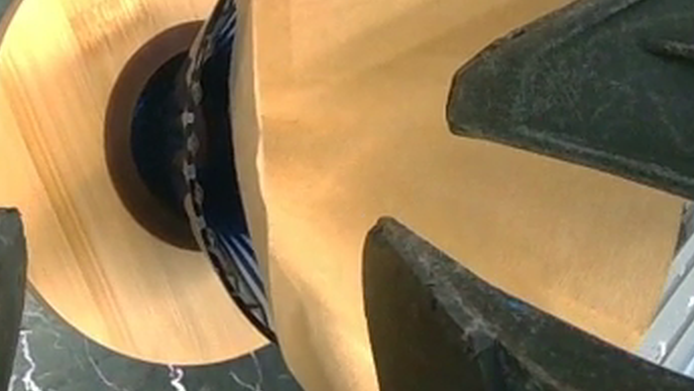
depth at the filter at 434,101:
17 cm
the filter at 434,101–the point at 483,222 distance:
3 cm
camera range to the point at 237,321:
24 cm
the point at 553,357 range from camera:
9 cm
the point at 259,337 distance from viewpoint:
24 cm
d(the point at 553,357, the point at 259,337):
16 cm
